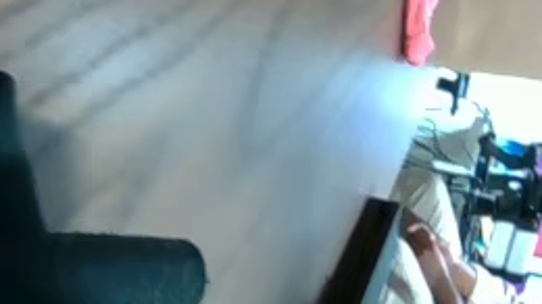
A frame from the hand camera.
Q1. How far off is the spot at pixel column 503, row 128 from whoever took this picture?
A1. Approx. 2.5 m

Q2. Is it the case that the spot at pixel column 417, row 257 lies farther from the camera than the spot at pixel column 357, row 128? (yes/no)
A2. Yes

Q3. How far does the camera sit from the spot at pixel column 484, row 207?
A3. Approx. 2.1 m

Q4. For the spot at pixel column 518, row 300 and the spot at pixel column 171, row 188, whose distance to the camera is larger?
A4. The spot at pixel column 518, row 300

